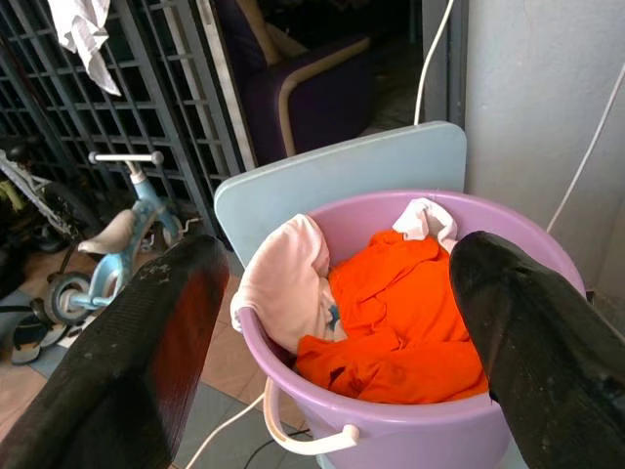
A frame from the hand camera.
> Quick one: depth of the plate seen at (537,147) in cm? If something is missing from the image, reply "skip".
skip
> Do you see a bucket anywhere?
yep
